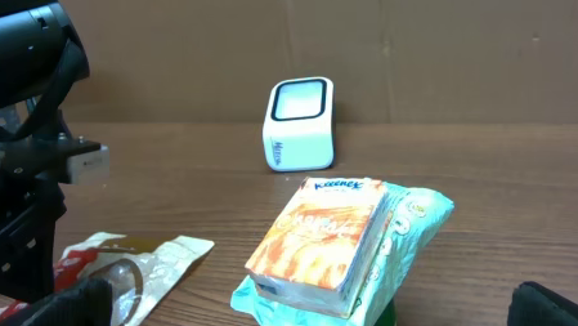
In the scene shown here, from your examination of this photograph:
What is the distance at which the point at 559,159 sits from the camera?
0.46m

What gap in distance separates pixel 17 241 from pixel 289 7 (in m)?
0.48

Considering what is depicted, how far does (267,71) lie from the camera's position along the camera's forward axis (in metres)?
0.69

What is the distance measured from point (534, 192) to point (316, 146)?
250 millimetres

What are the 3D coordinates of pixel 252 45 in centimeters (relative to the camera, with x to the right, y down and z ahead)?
(-5.8, -19.1, 67.8)

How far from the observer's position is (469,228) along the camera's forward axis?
15.21 inches

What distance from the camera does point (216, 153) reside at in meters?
0.65

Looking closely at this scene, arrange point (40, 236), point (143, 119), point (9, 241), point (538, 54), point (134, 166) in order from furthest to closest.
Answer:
point (143, 119)
point (134, 166)
point (538, 54)
point (40, 236)
point (9, 241)

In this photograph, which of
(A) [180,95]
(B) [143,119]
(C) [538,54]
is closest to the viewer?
(C) [538,54]

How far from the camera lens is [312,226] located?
0.22 metres

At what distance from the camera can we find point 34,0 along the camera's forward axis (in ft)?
0.81

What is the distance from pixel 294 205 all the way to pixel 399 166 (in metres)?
0.31

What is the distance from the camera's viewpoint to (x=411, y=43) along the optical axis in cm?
57.0

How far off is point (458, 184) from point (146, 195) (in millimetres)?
395

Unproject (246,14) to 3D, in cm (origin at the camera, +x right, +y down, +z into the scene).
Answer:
(-6.6, -23.4, 65.6)

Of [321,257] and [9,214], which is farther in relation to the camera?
[9,214]

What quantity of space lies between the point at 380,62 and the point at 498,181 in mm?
249

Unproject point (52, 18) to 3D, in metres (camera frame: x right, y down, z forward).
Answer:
(-0.140, -0.086, 0.250)

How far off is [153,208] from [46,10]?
31.7cm

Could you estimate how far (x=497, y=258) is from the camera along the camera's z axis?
34.6cm

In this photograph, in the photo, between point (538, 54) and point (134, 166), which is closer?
point (538, 54)

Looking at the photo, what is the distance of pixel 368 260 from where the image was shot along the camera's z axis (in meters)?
0.21
